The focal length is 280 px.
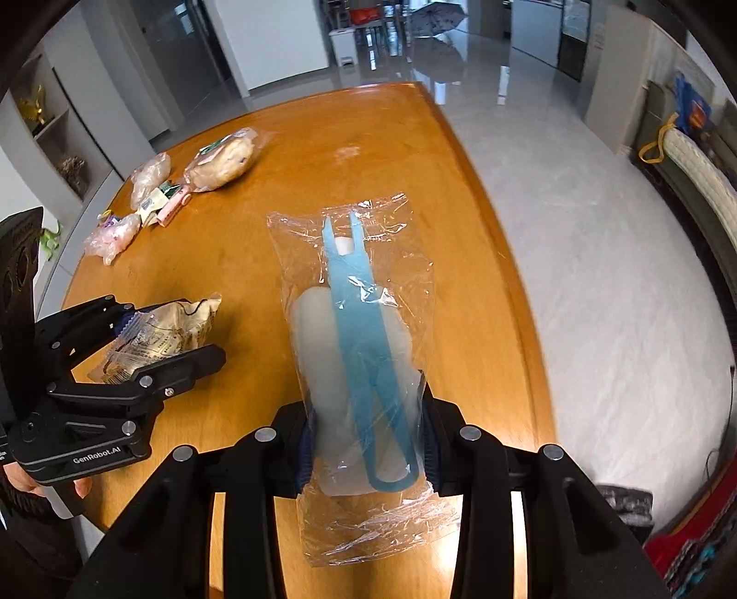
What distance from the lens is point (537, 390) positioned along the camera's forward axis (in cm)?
16.7

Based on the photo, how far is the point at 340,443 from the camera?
0.305ft

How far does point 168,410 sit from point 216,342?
0.082 m

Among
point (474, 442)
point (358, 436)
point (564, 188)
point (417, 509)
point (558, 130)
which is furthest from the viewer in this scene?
point (558, 130)

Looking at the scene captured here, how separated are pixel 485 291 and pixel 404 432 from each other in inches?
5.93

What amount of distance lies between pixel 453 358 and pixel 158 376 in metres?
0.178

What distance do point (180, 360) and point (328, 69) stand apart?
2.808m

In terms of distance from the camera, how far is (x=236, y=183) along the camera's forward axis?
32.0cm

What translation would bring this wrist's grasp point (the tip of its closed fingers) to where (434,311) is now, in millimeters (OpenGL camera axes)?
(47, 36, -75)

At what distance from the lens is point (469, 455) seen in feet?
0.224

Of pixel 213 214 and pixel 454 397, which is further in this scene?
pixel 213 214

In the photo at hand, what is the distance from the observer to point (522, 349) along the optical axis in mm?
182

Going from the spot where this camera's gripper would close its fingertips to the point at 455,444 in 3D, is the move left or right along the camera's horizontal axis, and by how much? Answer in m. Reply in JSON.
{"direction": "right", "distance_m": 0.025}

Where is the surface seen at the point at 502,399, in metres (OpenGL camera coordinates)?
(0.090, -0.060, -0.169)

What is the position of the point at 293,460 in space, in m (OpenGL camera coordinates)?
(-0.022, -0.043, -0.071)

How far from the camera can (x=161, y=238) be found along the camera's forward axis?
0.301 metres

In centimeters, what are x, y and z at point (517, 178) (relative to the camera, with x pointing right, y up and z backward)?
(55.1, 49.1, -86.1)

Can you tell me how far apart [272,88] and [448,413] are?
2725 millimetres

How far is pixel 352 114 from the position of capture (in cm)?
36.6

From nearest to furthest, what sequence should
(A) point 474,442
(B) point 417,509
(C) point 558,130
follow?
(A) point 474,442, (B) point 417,509, (C) point 558,130

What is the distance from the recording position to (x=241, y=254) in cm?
25.8

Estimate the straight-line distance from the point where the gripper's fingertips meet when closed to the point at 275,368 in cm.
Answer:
10.1

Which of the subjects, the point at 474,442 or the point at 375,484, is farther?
the point at 375,484

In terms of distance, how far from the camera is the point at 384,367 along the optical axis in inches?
3.80

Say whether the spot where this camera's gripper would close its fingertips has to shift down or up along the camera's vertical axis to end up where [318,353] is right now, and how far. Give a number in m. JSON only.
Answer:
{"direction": "up", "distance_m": 0.021}

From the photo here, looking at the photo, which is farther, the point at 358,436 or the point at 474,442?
the point at 358,436

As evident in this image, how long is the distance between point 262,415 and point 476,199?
267 millimetres
